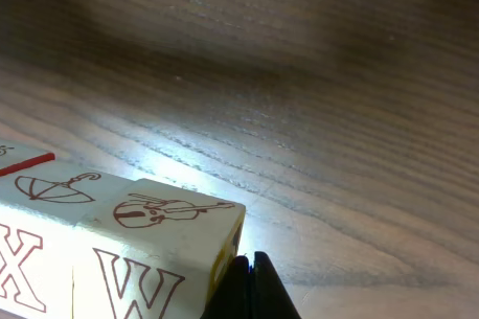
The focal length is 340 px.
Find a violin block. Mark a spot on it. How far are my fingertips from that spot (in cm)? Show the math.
Where the fingertips would meet: pixel (239, 284), depth ≈ 9.5 cm
Violin block: pixel (154, 237), depth ≈ 8.1 cm
Ahead = object depth − fingertip depth = 8.1 − 9.5 = -1.4 cm
Right of the fingertips ≈ -2.0 cm
Down from the fingertips ≈ -1.6 cm
Total distance = √(ahead² + right² + down²) = √((-1.4)² + (-2.0)² + (-1.6)²) = 2.9 cm
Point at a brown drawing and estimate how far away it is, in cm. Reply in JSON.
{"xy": [144, 211], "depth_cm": 9.3}
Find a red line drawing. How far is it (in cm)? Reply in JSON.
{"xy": [152, 309], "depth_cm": 8.0}
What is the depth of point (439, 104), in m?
0.154
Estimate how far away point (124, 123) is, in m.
0.172
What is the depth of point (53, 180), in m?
0.102
